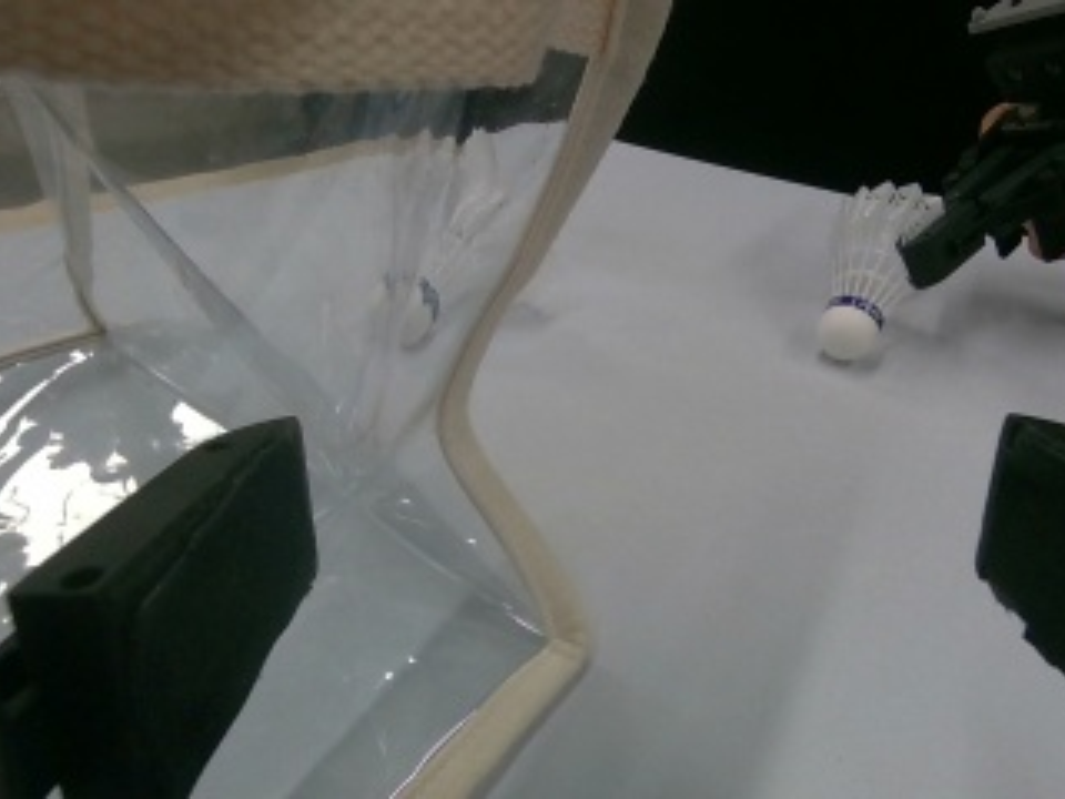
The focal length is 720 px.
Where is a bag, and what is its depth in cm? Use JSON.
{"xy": [78, 211], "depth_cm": 25.9}
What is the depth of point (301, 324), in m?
0.315
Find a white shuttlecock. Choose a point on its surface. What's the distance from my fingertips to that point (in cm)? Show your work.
Where the fingertips would meet: pixel (635, 441), depth ≈ 11.2 cm
White shuttlecock: pixel (883, 211), depth ≈ 33.8 cm
Forward = object depth - fingertip depth = 33.8 - 11.2 = 22.6 cm
Right of the fingertips ≈ 13.9 cm
Down from the fingertips ≈ -9.5 cm
Distance = √(forward² + right² + down²) = √(22.6² + 13.9² + (-9.5)²) = 28.2 cm
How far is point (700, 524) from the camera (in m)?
0.224
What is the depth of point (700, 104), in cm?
74.0
